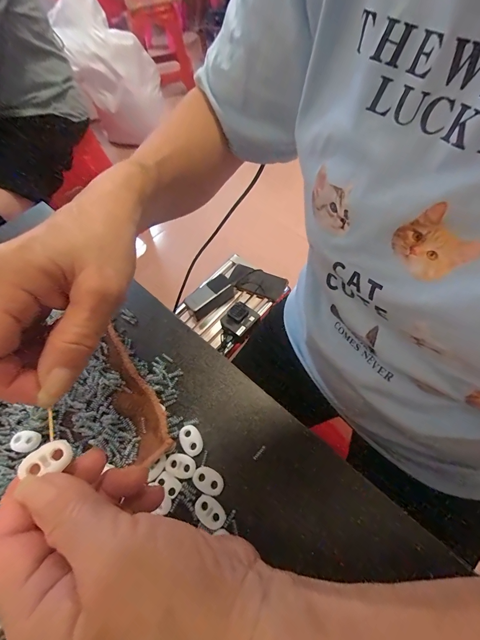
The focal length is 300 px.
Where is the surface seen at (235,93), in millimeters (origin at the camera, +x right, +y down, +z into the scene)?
(-4, -198, 265)

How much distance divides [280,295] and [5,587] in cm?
75.3

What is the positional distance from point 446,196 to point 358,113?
2.82 inches

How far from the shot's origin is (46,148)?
0.938 meters

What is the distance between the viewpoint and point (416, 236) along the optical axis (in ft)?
0.616

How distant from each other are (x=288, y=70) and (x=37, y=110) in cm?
102.6

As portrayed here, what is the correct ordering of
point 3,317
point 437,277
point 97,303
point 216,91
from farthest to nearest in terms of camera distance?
point 216,91 → point 437,277 → point 97,303 → point 3,317

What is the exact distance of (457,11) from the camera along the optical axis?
137 mm

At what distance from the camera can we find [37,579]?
0.114 metres

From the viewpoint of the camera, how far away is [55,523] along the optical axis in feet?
0.395

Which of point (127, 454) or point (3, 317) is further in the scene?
point (127, 454)

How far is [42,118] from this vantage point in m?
0.908

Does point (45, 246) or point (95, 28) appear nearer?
point (45, 246)

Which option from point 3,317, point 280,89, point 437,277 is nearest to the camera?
point 3,317

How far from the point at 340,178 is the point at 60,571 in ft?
0.840

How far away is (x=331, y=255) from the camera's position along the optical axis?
246mm

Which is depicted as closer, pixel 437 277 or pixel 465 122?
pixel 465 122

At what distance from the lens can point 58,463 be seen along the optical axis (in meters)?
0.144

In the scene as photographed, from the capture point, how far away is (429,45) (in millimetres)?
148

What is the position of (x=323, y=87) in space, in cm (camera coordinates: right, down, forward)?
(5.6, -15.5, 20.1)

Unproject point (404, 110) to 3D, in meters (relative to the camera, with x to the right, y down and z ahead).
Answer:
(0.091, -0.115, 0.166)

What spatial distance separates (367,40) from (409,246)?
0.116 m
